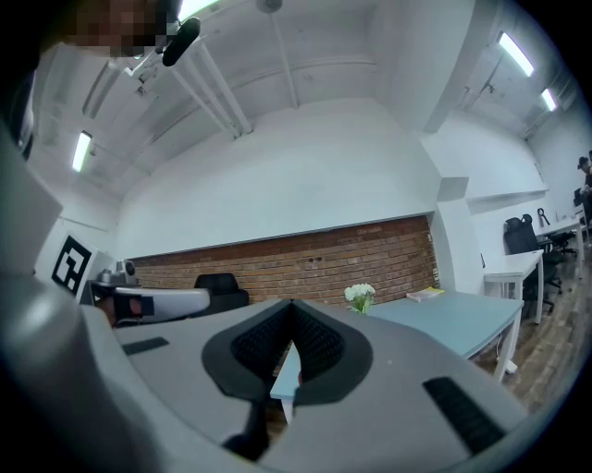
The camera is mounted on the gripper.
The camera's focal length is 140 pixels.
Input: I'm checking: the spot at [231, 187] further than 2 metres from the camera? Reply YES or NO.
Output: NO
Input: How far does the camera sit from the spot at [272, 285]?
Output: 1.17 metres
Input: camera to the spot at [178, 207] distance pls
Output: 1.49 metres
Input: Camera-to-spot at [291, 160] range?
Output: 1.27 metres
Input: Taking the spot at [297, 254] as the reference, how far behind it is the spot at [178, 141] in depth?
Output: 0.47 metres
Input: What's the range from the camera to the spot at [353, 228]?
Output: 1.14 metres
